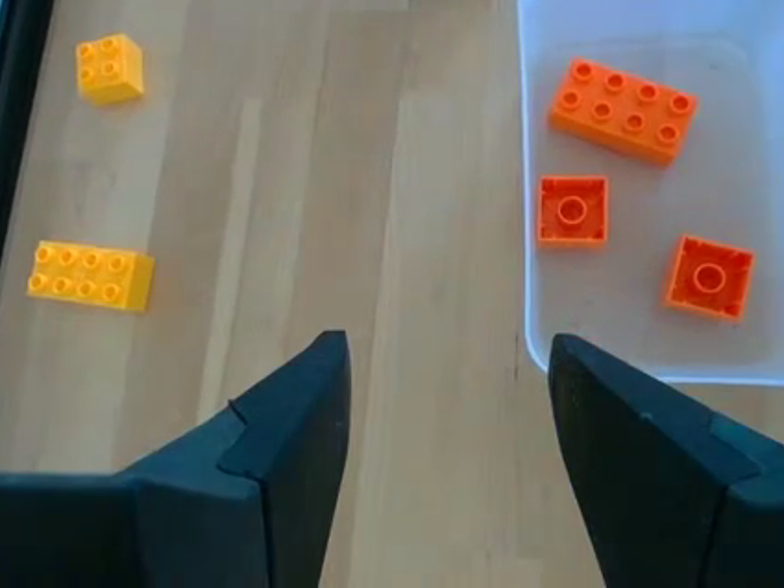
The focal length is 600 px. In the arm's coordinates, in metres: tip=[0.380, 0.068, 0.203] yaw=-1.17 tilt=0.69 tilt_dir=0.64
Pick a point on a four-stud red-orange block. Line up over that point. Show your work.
Four-stud red-orange block: at (574, 196)
Spot straight below the gripper: (497, 425)
Gap right in the picture ≈ 0.044 m
Gap up in the picture ≈ 0.106 m
Picture right, in the arm's axes = (cos(yaw), sin(yaw)) = (cos(-1.17), sin(-1.17)) = (0.390, -0.921)
Picture up, in the arm's axes = (-sin(yaw), cos(yaw)) = (0.921, 0.390)
Move = gap right * picture right + gap up * picture up = 0.044 * (0.390, -0.921) + 0.106 * (0.921, 0.390) = (0.115, 0.001) m
New position = tip + move = (0.380, 0.068) + (0.115, 0.001) = (0.495, 0.069) m
Distance to move = sqrt(0.115^2 + 0.001^2) = 0.115 m
Lined up already (within 0.02 m)? 0.115 >= 0.02, so no
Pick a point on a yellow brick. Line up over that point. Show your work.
Yellow brick: at (85, 274)
Spot straight below the gripper: (497, 425)
Gap right in the picture ≈ -0.223 m
Gap up in the picture ≈ 0.082 m
Picture right, in the arm's axes = (cos(yaw), sin(yaw)) = (cos(-1.17), sin(-1.17)) = (0.390, -0.921)
Picture up, in the arm's axes = (-sin(yaw), cos(yaw)) = (0.921, 0.390)
Move = gap right * picture right + gap up * picture up = -0.223 * (0.390, -0.921) + 0.082 * (0.921, 0.390) = (-0.011, 0.237) m
New position = tip + move = (0.380, 0.068) + (-0.011, 0.237) = (0.369, 0.305) m
Distance to move = sqrt((-0.011)^2 + 0.237^2) = 0.237 m
Lined up already (within 0.02 m)? 0.237 >= 0.02, so no
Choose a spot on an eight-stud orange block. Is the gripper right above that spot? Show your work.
Eight-stud orange block: at (620, 110)
Spot straight below the gripper: (497, 425)
Gap right in the picture ≈ 0.070 m
Gap up in the picture ≈ 0.147 m
Picture right, in the arm's axes = (cos(yaw), sin(yaw)) = (cos(-1.17), sin(-1.17)) = (0.390, -0.921)
Picture up, in the arm's axes = (-sin(yaw), cos(yaw)) = (0.921, 0.390)
Move = gap right * picture right + gap up * picture up = 0.070 * (0.390, -0.921) + 0.147 * (0.921, 0.390) = (0.163, -0.007) m
New position = tip + move = (0.380, 0.068) + (0.163, -0.007) = (0.543, 0.061) m
Distance to move = sqrt(0.163^2 + (-0.007)^2) = 0.163 m
Lined up (within 0.02 m)? 0.163 >= 0.02, so no
